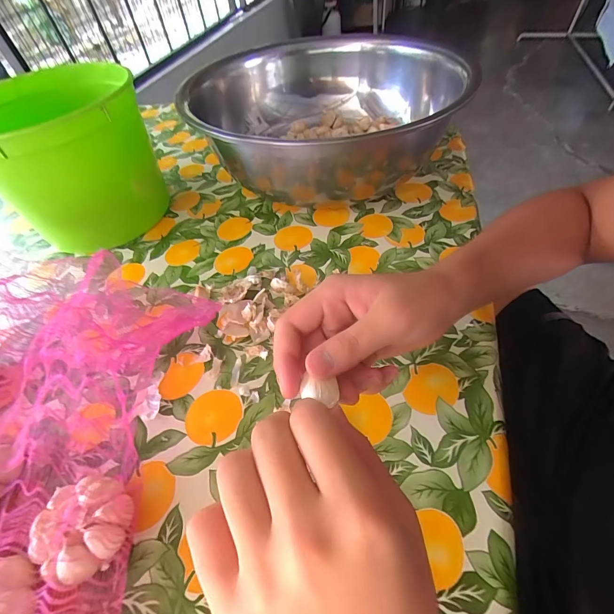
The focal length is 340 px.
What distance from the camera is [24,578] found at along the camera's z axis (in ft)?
0.690

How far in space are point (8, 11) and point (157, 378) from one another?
6.245ft

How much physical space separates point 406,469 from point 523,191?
1.852 metres

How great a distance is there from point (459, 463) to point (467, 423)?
0.033 meters

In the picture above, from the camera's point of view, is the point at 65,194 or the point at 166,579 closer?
the point at 166,579

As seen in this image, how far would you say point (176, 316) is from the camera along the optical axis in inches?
12.46

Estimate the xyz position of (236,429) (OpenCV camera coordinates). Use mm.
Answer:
(-59, 103, 283)

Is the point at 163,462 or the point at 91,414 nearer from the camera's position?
the point at 163,462

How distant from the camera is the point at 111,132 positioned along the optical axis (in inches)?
14.68

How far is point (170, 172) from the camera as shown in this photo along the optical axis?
1.839 ft

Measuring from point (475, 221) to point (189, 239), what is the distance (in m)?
0.368

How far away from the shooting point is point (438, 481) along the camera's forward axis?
9.64 inches

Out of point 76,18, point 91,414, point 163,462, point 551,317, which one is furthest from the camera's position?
point 76,18

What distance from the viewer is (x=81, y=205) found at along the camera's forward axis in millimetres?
410

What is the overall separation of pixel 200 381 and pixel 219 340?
4.7 centimetres

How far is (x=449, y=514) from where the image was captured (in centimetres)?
23.1

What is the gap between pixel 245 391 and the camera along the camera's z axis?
0.302 meters

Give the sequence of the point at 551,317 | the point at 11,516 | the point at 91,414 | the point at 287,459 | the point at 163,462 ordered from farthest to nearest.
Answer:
the point at 551,317 > the point at 91,414 > the point at 163,462 > the point at 11,516 > the point at 287,459

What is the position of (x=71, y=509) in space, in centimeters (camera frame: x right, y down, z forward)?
(-15.5, 13.3, 22.2)

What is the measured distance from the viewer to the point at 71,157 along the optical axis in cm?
36.4

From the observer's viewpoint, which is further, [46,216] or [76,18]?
[76,18]

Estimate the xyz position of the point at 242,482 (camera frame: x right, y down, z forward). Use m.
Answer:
(-0.028, 0.077, 0.148)

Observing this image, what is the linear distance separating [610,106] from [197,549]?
9.704 ft
